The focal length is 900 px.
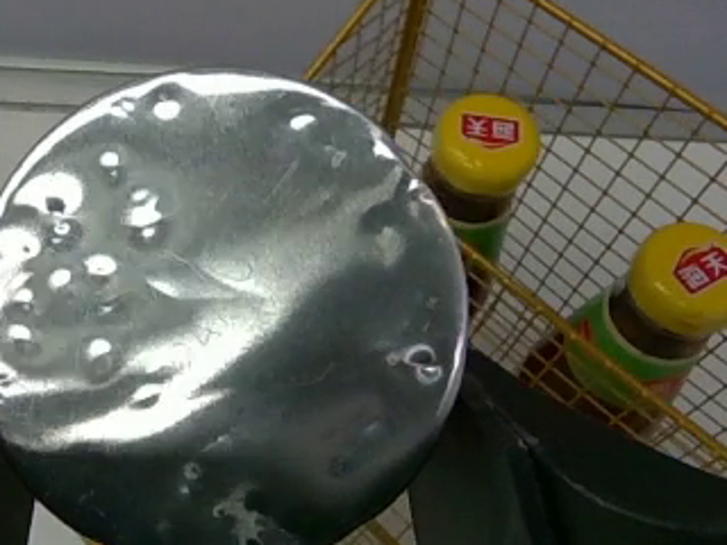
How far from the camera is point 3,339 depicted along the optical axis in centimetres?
9.4

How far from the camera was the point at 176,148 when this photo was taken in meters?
0.10

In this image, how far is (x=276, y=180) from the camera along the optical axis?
0.10m

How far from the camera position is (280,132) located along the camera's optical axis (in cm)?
10.0

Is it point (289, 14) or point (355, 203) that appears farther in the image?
point (289, 14)

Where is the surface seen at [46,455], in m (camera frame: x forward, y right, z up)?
(0.093, -0.034, -0.020)

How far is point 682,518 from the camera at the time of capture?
0.07 meters

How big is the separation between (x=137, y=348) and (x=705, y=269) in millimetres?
216

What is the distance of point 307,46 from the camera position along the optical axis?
0.56 m

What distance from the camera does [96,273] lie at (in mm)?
95

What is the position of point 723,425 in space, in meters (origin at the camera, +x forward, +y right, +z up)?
(0.499, 0.182, -0.077)

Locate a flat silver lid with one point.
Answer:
(216, 309)

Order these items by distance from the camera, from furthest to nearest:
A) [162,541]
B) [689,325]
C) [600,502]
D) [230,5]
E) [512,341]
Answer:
[230,5]
[512,341]
[689,325]
[162,541]
[600,502]

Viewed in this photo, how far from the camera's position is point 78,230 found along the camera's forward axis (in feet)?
0.31

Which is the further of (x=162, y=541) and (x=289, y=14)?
(x=289, y=14)

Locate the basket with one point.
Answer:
(682, 164)

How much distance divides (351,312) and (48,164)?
3.7 cm

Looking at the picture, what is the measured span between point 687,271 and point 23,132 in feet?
1.32

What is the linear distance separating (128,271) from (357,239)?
1.00 inches
